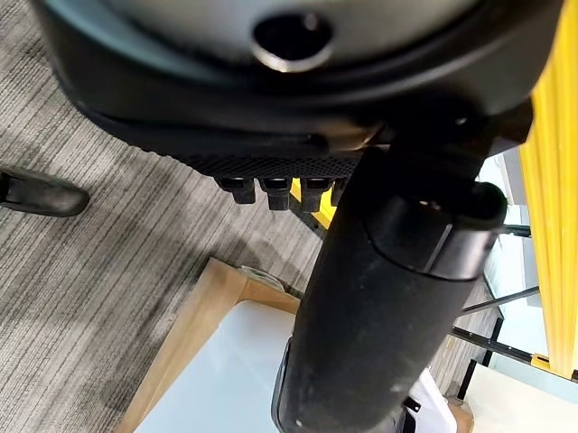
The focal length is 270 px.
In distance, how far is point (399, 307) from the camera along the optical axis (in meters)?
0.070

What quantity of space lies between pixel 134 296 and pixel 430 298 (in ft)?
2.104

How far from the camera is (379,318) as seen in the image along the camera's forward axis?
7.2 centimetres

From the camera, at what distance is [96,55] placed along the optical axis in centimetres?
4.3

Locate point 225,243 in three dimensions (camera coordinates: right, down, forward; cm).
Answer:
(-18.8, 3.9, 67.0)

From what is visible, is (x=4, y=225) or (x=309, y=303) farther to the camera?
(x=4, y=225)

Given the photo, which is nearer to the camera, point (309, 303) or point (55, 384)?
point (309, 303)

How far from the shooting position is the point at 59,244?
491 mm

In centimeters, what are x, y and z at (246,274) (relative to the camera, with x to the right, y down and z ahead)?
(-11.4, 9.7, 55.6)

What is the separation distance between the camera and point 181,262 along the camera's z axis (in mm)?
615

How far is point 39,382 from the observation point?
497 mm

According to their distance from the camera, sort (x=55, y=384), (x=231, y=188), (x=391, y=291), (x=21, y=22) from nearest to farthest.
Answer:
(x=391, y=291), (x=231, y=188), (x=21, y=22), (x=55, y=384)

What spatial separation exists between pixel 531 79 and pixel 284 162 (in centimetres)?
6.3

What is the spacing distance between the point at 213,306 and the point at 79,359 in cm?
27.0

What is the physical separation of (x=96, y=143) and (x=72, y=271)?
239 millimetres

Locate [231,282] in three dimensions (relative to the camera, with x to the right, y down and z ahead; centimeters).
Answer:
(-14.5, 11.5, 56.2)

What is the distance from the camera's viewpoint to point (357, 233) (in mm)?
68

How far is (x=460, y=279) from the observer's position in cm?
6.6

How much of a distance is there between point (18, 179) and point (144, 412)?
482 mm

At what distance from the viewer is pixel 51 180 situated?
1.488 feet

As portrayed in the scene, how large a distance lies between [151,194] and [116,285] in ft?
0.639

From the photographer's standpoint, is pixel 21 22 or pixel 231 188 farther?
pixel 21 22

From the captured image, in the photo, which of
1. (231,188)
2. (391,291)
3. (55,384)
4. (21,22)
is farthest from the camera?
(55,384)
